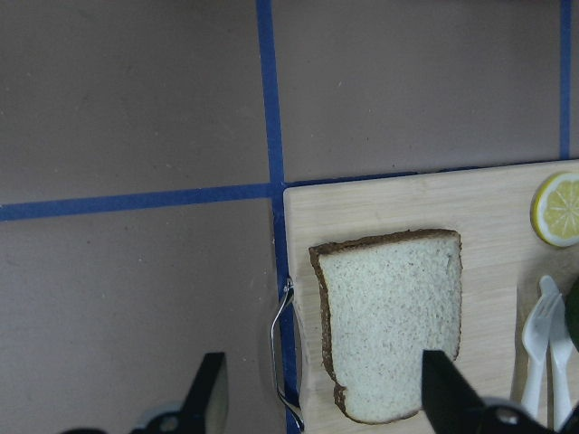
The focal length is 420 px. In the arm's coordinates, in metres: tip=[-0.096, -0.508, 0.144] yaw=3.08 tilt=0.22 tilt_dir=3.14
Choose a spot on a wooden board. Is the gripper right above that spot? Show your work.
Wooden board: pixel (398, 203)
Going straight down, the gripper lands at: (265, 284)
Error right in the image ≈ 0.094 m
Error up in the image ≈ 0.056 m
Image right, in the arm's axes = (cos(yaw), sin(yaw)) = (cos(3.08), sin(3.08)) = (-0.998, 0.062)
Image up, in the arm's axes = (-sin(yaw), cos(yaw)) = (-0.062, -0.998)
Move = error right × image right + error up × image up = 0.094 × (-0.998, 0.062) + 0.056 × (-0.062, -0.998) = (-0.097, -0.050) m
Goal = tip + move = (-0.096, -0.508) + (-0.097, -0.050) = (-0.193, -0.558) m
Distance to move = √((-0.097)² + (-0.050)²) = 0.109 m
Lined up (within 0.02 m)? 0.109 ≥ 0.02, so no
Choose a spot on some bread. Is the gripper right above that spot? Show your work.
Bread: pixel (391, 321)
Going straight down, the gripper lands at: (265, 284)
Error right in the image ≈ 0.086 m
Error up in the image ≈ -0.027 m
Image right, in the arm's axes = (cos(yaw), sin(yaw)) = (cos(3.08), sin(3.08)) = (-0.998, 0.062)
Image up, in the arm's axes = (-sin(yaw), cos(yaw)) = (-0.062, -0.998)
Move = error right × image right + error up × image up = 0.086 × (-0.998, 0.062) + (-0.027) × (-0.062, -0.998) = (-0.084, 0.032) m
Goal = tip + move = (-0.096, -0.508) + (-0.084, 0.032) = (-0.180, -0.476) m
Distance to move = √((-0.084)² + 0.032²) = 0.090 m
Lined up (within 0.02 m)? 0.090 ≥ 0.02, so no
